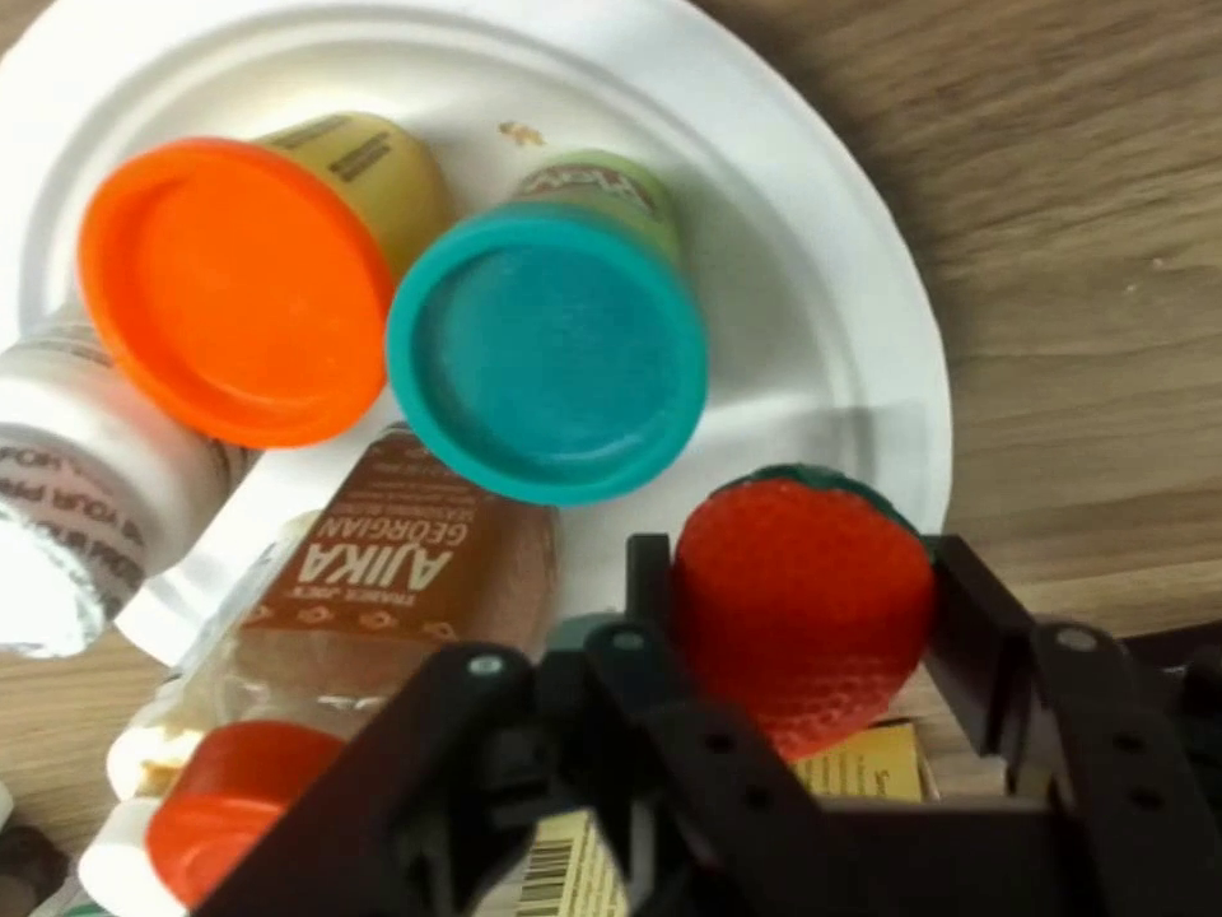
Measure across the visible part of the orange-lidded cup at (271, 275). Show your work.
Real size ≈ 4.9 cm
Edges: (249, 141), (300, 445)
Size in the image = sqrt((300 - 249)^2 + (445 - 141)^2) = 308 px
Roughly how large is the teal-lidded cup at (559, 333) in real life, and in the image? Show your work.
Real size ≈ 4.9 cm
Edges: (391, 378), (694, 298)
Size in the image = sqrt((694 - 391)^2 + (378 - 298)^2) = 313 px
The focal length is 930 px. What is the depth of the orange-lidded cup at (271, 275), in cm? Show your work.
Distance = focal length * real size / size in the image = 930 * 4.9 / 308 = 14.8 cm
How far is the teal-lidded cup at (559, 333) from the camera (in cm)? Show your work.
Distance = focal length * real size / size in the image = 930 * 4.9 / 313 = 14.6 cm
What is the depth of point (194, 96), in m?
0.17
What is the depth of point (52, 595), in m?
0.15
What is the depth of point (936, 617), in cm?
15.6
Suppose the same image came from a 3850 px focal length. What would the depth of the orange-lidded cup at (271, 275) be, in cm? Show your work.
Distance = focal length * real size / size in the image = 3850 * 4.9 / 308 = 61.2 cm
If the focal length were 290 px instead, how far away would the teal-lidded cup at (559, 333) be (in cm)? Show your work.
Distance = focal length * real size / size in the image = 290 * 4.9 / 313 = 4.5 cm
